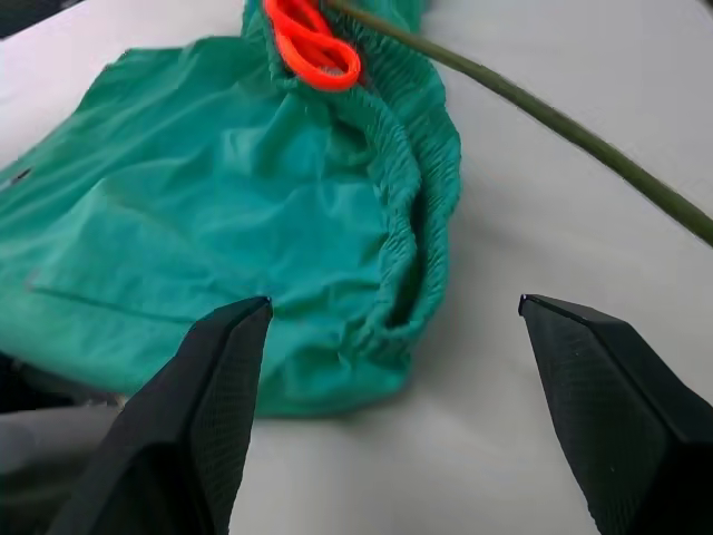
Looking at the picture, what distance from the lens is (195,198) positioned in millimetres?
197

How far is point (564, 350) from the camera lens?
82 millimetres

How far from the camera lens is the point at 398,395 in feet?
0.420

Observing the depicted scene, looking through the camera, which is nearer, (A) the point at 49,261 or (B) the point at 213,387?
(B) the point at 213,387

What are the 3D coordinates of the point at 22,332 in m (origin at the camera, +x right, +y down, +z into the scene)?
(-0.132, 0.025, 0.172)

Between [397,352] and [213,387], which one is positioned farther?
[397,352]

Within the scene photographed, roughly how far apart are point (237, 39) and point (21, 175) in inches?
5.78

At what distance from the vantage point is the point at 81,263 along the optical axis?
0.177 m

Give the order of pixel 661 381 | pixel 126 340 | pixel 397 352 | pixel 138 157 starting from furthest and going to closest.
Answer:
1. pixel 138 157
2. pixel 126 340
3. pixel 397 352
4. pixel 661 381

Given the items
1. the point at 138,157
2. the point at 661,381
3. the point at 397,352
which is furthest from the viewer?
the point at 138,157

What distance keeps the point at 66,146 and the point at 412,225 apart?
8.71 inches

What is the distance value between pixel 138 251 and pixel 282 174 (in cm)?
6.8

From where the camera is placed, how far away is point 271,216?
175 mm

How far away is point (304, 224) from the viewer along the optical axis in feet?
0.558

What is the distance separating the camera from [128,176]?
20.8cm

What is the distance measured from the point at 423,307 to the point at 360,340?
2.0cm

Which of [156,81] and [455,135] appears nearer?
[455,135]

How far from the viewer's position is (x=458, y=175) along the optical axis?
14.0 cm

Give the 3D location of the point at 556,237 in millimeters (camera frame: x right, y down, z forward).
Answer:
(70, -11, 152)

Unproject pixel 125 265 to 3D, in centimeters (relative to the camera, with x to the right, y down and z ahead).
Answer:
(-9.3, -0.2, 17.5)

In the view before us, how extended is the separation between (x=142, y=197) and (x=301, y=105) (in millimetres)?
85

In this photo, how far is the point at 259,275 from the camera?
16.3 cm

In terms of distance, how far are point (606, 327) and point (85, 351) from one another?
6.58 inches
